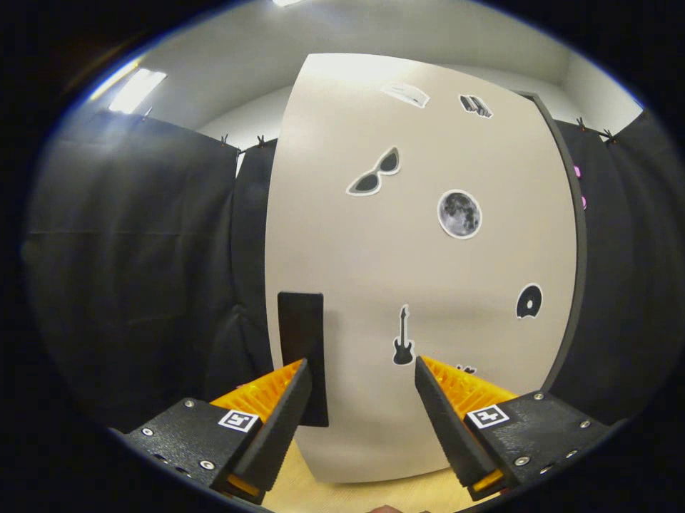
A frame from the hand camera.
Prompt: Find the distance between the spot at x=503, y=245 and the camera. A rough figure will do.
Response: 0.18 m

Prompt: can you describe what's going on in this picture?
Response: a gripper with two black and orange jaws is facing a large pale panel decorated with black, white and grey stickers, with a long black rectangular piece on its left side. dark curtains hang on both sides, and there are bright lights overhead.

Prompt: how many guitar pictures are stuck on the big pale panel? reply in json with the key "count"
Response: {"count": 1}

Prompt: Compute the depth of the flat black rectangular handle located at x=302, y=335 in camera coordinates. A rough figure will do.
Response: 0.15 m

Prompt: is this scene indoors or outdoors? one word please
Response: indoors

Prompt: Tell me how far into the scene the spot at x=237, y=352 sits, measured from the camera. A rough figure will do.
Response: 0.90 m

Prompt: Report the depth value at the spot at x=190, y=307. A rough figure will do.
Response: 0.85 m

